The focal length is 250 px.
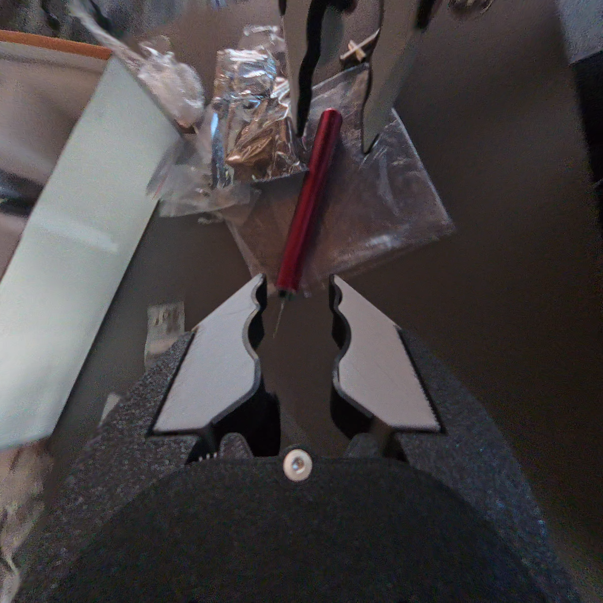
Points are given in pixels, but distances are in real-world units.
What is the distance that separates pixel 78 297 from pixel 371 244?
0.263 meters

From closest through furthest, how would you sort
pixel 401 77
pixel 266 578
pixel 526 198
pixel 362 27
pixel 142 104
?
pixel 266 578 → pixel 401 77 → pixel 526 198 → pixel 142 104 → pixel 362 27

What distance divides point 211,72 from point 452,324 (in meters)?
0.352

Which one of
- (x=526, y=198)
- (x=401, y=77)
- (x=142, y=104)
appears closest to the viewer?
(x=401, y=77)

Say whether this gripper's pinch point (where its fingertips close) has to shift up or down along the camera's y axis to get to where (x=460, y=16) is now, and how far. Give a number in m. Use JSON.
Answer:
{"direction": "up", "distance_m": 0.238}

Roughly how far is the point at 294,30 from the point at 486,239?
19.5 cm

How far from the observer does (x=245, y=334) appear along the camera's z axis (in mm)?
91

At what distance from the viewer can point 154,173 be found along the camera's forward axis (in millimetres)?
252

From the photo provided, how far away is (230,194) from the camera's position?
240 millimetres

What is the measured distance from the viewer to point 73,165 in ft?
0.624

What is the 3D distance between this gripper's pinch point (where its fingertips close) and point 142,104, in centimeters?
21.9

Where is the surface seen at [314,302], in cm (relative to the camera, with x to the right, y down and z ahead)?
(1.1, 0.1, 21.5)

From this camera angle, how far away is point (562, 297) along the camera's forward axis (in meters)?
0.177

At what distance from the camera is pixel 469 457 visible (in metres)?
0.057

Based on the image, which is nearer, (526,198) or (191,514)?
(191,514)

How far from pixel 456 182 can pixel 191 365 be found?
23.3 centimetres

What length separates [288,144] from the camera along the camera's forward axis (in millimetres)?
216

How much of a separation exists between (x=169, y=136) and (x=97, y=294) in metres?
0.171

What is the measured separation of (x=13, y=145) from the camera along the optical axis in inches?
9.79

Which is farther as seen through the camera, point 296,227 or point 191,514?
point 296,227

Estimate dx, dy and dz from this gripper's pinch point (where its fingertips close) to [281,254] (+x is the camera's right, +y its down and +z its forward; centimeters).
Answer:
(-1.8, -2.8, 7.3)

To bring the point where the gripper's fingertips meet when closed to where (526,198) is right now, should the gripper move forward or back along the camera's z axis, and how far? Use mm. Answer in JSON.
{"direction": "forward", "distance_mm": 39}

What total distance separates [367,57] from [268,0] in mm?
146

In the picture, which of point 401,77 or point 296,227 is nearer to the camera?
point 401,77

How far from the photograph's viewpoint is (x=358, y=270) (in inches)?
8.28

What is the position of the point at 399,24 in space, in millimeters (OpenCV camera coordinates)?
(52, -148, 135)

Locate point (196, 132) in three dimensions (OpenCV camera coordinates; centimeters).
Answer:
(-11.3, -18.3, 27.4)
